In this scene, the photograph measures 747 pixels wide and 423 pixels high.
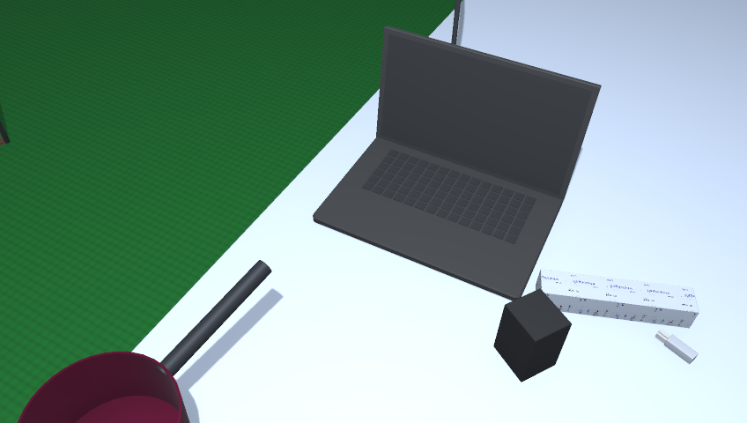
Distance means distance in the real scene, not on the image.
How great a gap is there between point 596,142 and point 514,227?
29.6 cm

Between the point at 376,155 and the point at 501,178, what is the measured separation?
0.217m

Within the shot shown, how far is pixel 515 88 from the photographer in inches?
38.53

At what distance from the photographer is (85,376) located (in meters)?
0.751

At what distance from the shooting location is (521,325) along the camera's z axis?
78.3cm

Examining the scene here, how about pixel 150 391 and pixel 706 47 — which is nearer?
pixel 150 391

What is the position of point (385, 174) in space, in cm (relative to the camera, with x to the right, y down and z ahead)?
(2.0, -6.1, 108.7)

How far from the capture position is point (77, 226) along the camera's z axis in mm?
2106

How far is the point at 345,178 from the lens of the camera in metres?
1.080

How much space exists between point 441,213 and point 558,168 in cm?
19.8

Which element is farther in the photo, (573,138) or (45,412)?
(573,138)

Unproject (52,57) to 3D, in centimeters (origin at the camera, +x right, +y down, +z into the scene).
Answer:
(-138.9, -66.5, 280.3)

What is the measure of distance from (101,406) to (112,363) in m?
0.079

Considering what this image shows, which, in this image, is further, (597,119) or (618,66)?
(618,66)

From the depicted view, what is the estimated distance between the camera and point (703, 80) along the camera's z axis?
1.328 m

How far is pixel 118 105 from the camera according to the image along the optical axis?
2572 mm

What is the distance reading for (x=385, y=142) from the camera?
1149 millimetres

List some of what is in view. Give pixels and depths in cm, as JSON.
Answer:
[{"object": "box", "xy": [619, 298], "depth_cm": 88.3}]
